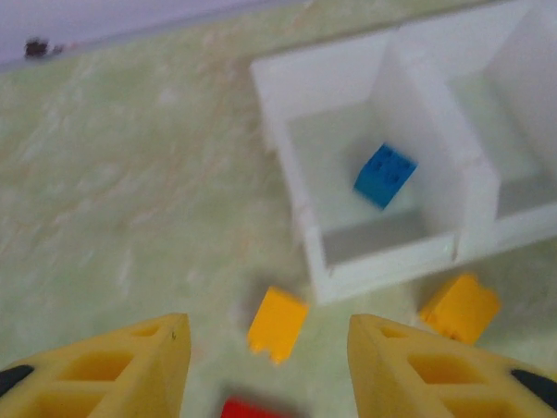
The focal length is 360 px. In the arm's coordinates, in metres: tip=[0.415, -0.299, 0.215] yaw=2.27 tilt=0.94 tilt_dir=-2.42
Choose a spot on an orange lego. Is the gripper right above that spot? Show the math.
Orange lego: pixel (278, 322)
Where the gripper would land: (274, 340)
Offset right in the picture ≈ 0.002 m
Offset up in the picture ≈ 0.012 m
Picture right, in the arm's axes = (cos(yaw), sin(yaw)) = (cos(2.27), sin(2.27)) = (-0.644, 0.765)
Picture up, in the arm's axes = (-sin(yaw), cos(yaw)) = (-0.765, -0.644)
Move = offset right × picture right + offset up × picture up = 0.002 × (-0.644, 0.765) + 0.012 × (-0.765, -0.644) = (-0.010, -0.006) m
Target = tip + move = (0.415, -0.299) + (-0.010, -0.006) = (0.405, -0.305) m
Distance to move = √((-0.010)² + (-0.006)²) = 0.012 m
Lined up (within 0.02 m)? 0.012 < 0.02, so yes
